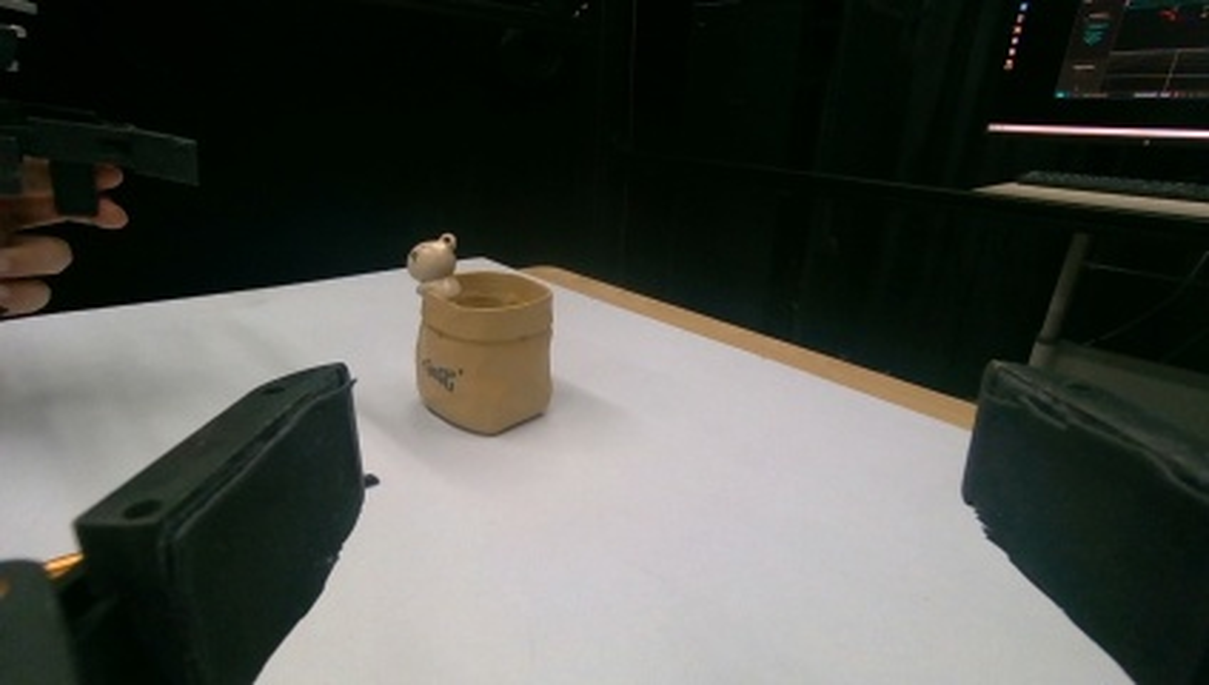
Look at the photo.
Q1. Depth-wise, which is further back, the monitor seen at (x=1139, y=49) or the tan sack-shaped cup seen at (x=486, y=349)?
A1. the monitor

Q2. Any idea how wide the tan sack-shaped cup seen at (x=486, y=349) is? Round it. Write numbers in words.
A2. three inches

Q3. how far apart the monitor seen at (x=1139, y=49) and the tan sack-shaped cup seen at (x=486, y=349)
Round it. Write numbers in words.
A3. sixty-one inches

